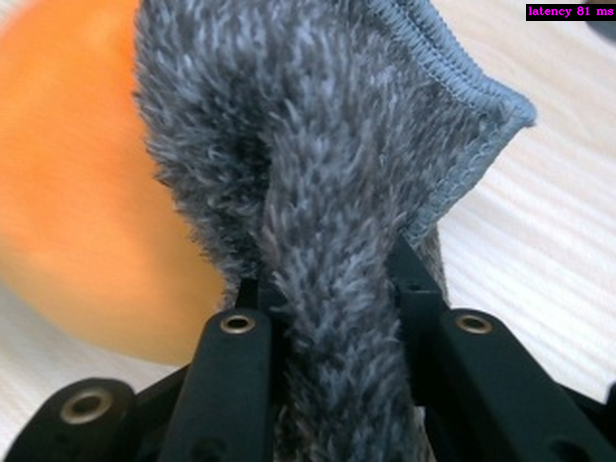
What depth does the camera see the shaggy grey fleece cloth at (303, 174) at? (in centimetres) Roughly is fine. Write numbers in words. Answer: seven centimetres
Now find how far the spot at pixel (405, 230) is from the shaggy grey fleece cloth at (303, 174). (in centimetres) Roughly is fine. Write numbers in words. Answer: four centimetres
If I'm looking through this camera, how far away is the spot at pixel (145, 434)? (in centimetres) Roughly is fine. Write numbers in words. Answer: six centimetres
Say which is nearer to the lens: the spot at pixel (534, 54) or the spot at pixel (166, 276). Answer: the spot at pixel (166, 276)
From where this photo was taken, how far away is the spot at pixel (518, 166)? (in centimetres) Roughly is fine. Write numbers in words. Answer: twenty-two centimetres
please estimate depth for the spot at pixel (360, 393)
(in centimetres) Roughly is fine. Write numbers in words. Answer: seven centimetres
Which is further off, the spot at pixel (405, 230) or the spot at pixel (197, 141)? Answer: the spot at pixel (405, 230)
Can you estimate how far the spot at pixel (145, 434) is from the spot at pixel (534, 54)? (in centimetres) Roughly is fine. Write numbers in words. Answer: twenty-eight centimetres
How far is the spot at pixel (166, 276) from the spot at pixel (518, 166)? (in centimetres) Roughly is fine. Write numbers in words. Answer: nineteen centimetres
